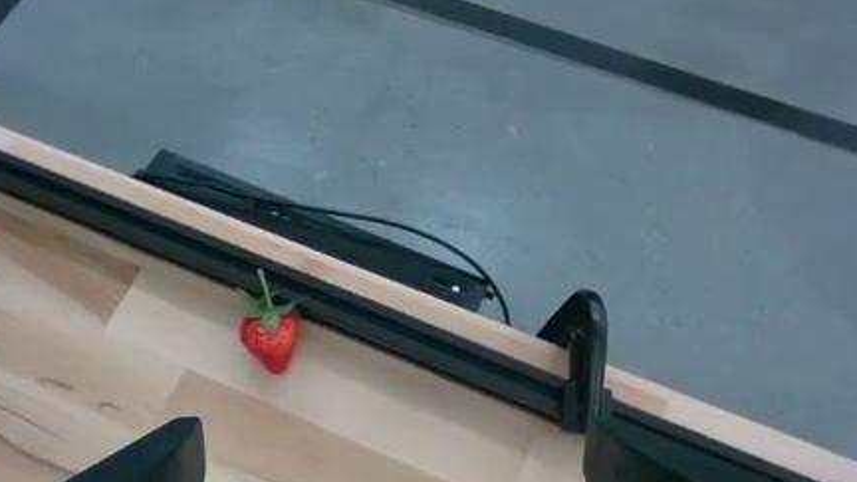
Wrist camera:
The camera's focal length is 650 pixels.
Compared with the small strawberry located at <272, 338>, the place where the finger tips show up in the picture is lower.
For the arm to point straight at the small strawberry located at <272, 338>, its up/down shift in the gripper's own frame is 6.5 cm down.
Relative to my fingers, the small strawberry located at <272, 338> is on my left.
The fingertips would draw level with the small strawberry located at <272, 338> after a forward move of 22.4 cm.
